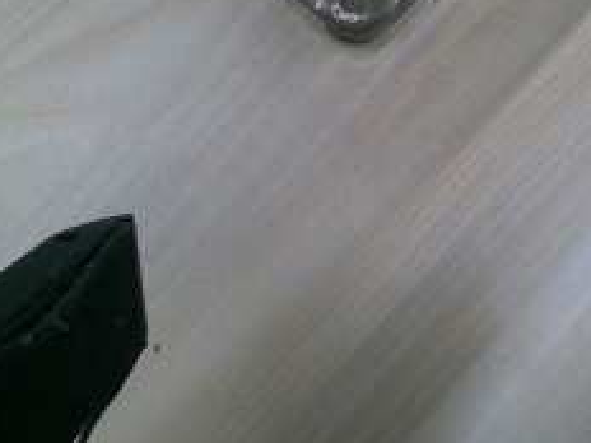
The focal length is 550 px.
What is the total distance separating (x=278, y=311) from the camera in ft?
0.460

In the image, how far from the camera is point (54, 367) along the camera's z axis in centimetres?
7.1

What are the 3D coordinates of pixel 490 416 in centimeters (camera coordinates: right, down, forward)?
(4.9, 4.9, 13.4)

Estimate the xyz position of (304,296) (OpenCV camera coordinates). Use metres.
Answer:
(0.003, 0.019, 0.140)

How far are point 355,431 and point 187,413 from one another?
0.041 meters

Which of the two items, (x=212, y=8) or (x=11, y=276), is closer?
(x=11, y=276)

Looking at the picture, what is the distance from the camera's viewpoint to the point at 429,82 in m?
0.147

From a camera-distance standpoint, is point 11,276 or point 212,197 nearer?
point 11,276

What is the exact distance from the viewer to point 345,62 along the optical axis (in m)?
0.149

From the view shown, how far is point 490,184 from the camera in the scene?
14.2 centimetres

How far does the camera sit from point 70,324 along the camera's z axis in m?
0.073

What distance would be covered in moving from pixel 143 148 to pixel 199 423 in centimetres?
7.0

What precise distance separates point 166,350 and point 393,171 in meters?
0.072

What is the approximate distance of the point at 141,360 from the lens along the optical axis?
139 millimetres

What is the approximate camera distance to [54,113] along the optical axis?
150mm

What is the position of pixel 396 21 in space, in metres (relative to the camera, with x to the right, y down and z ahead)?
(0.028, -0.056, 0.150)

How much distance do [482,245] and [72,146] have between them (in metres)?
0.109

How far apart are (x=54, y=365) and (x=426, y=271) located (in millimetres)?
93

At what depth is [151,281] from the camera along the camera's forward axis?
14.3cm

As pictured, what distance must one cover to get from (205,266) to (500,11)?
10.7cm
